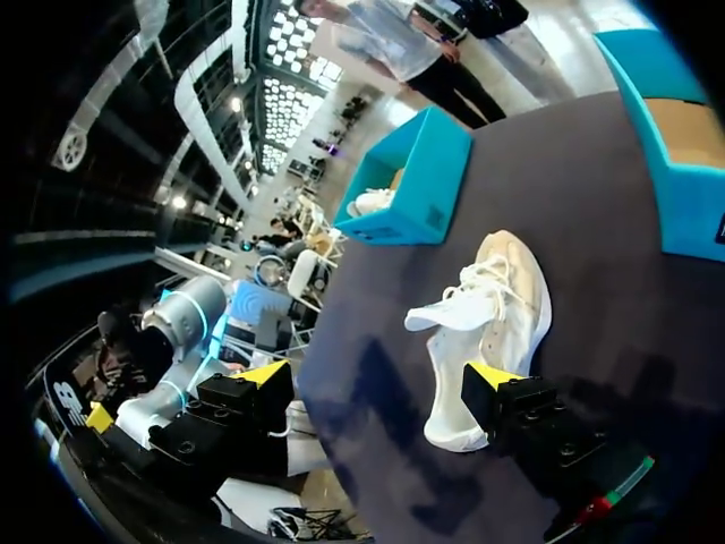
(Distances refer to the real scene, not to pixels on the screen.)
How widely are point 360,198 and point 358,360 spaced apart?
0.419 m

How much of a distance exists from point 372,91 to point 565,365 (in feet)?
25.372

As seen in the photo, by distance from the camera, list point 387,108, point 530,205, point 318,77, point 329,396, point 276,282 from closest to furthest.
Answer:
point 530,205 → point 329,396 → point 276,282 → point 387,108 → point 318,77

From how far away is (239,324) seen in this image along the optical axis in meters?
2.874

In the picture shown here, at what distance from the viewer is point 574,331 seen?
0.674ft

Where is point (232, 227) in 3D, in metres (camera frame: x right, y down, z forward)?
(-4.655, -1.641, 6.472)

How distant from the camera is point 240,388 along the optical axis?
7.1 cm

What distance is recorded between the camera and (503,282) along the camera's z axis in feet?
0.788

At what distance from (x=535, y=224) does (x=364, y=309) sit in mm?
485

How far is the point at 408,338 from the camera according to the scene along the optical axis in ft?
1.517

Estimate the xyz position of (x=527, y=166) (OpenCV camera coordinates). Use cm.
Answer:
(26.8, -20.3, 33.4)

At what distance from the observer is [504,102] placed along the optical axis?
149.0cm

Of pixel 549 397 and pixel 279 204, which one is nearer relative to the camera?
pixel 549 397

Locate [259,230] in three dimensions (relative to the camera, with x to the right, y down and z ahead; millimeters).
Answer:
(-3634, -1471, 6568)

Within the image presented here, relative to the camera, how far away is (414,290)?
0.503 m

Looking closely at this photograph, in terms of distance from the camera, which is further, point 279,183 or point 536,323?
point 279,183

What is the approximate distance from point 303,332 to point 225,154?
6.790m

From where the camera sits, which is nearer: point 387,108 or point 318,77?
point 387,108

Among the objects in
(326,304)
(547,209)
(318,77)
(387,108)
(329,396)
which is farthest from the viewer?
(318,77)

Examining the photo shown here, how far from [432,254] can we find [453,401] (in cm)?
32.2

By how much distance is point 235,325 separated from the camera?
2.857m

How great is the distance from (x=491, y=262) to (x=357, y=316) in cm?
48.2

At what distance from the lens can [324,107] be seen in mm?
5889
